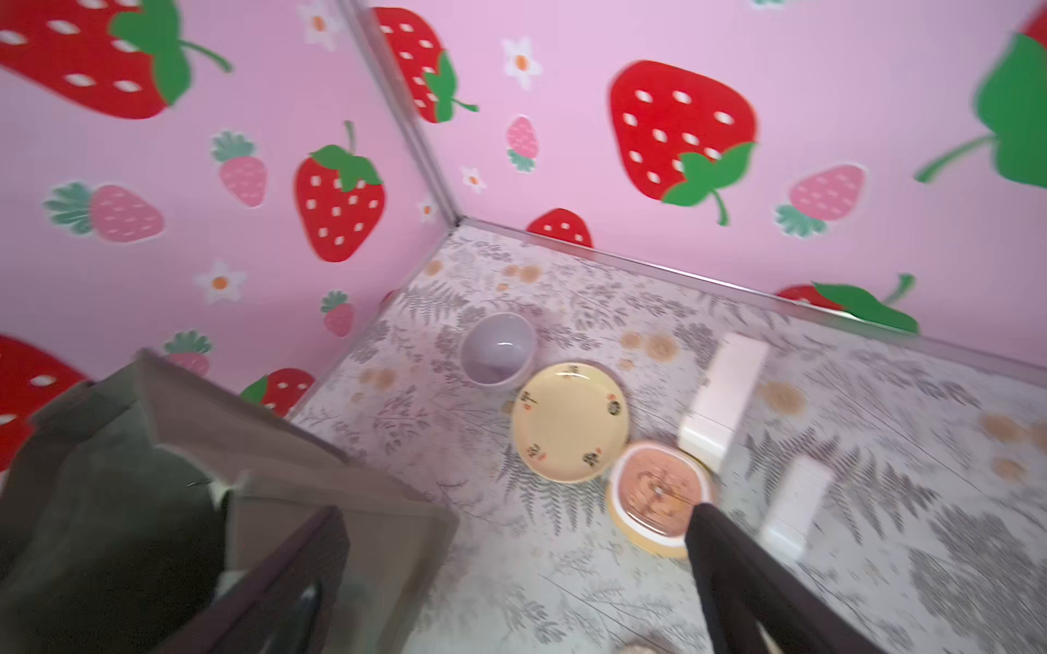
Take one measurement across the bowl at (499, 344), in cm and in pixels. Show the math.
Real size ≈ 10.7 cm
Edge pixels: (462, 341), (533, 359)
Size in pixels = √((533 − 462)² + (359 − 341)²) = 73 px
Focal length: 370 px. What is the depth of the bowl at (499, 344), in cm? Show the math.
Distance = focal length × real size / size in pixels = 370 × 10.7 / 73 = 54.2 cm
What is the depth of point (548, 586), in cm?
39.4
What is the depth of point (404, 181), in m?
0.751
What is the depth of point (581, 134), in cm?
52.6
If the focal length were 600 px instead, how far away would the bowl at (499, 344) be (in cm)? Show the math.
Distance = focal length × real size / size in pixels = 600 × 10.7 / 73 = 87.9 cm
